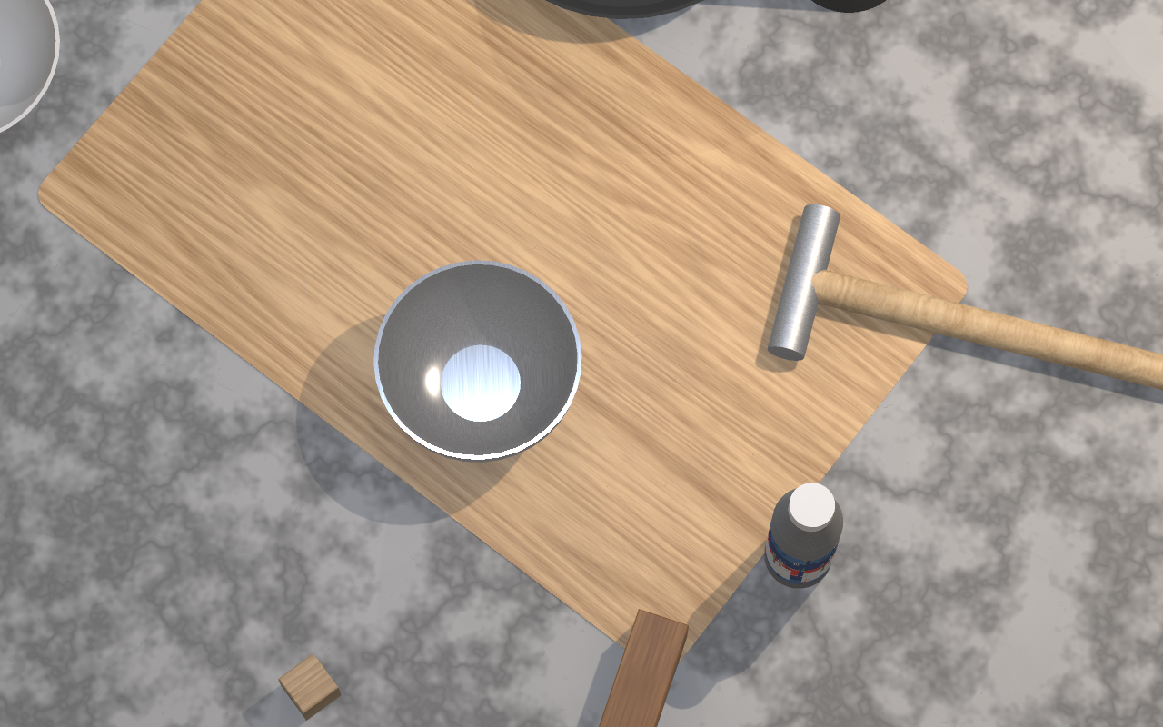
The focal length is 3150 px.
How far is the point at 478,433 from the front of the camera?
2.224m

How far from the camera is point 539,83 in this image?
90.84 inches

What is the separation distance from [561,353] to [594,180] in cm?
14.5

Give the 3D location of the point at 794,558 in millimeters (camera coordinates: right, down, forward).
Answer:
(143, 131, 2116)

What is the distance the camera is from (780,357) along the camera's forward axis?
2246mm

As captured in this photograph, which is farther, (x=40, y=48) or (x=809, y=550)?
(x=40, y=48)

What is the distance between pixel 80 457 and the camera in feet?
7.308

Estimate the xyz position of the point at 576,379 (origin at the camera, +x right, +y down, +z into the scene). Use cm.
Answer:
(-0.3, 1.1, 217.6)

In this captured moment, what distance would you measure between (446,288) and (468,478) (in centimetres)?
13.5

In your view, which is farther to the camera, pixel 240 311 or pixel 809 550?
pixel 240 311

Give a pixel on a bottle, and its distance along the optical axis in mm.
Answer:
(803, 536), 2086 mm

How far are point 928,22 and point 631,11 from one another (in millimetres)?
220

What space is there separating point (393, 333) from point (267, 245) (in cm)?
13.1

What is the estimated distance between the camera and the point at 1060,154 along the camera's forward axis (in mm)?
2292

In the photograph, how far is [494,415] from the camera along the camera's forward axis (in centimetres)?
223.1

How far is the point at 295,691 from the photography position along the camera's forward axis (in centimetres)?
214.9

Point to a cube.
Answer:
[310,687]

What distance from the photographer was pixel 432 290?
2216 mm
